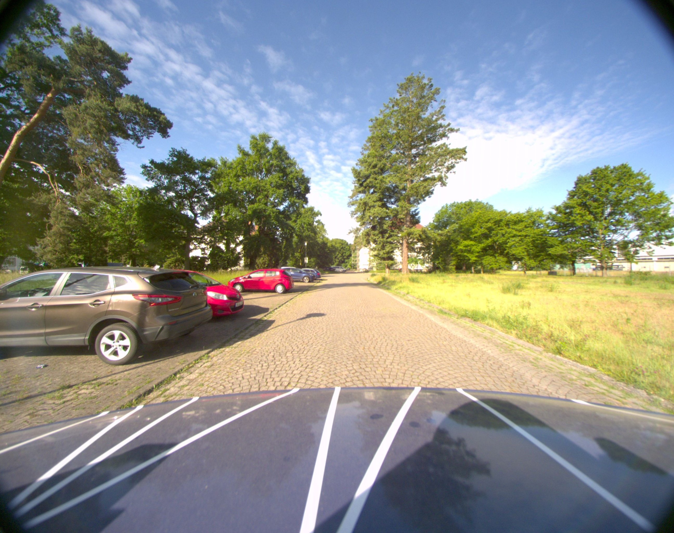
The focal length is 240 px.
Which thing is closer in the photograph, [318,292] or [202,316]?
[202,316]

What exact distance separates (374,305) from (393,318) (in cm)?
254

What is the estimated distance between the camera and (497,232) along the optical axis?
118 ft

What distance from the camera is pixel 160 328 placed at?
3.93 meters

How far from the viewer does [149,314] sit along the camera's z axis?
3831mm

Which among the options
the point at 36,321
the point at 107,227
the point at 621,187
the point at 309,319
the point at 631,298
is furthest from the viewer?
the point at 107,227

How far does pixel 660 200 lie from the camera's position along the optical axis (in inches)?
817

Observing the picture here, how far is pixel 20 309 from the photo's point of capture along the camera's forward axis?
376 cm

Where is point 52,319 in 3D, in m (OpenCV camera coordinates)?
(-4.45, 0.79, 3.68)

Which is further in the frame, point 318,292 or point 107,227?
point 107,227

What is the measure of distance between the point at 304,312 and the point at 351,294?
5169 mm

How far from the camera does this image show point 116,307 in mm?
3751

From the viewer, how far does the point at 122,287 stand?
386 cm

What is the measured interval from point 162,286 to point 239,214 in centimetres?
4357

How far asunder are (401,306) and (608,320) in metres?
6.04

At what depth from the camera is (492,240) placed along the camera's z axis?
36012mm

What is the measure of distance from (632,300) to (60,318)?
726 inches

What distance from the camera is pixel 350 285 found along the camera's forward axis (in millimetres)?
20371

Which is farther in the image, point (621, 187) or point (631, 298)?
point (621, 187)

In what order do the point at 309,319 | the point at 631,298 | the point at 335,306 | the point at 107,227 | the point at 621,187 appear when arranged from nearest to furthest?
the point at 309,319, the point at 335,306, the point at 631,298, the point at 621,187, the point at 107,227

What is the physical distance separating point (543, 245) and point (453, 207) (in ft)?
85.3

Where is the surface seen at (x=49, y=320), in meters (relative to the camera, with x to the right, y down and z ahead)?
(-4.51, 0.80, 3.70)

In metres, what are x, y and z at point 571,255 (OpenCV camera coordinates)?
(27.65, -1.63, 28.00)
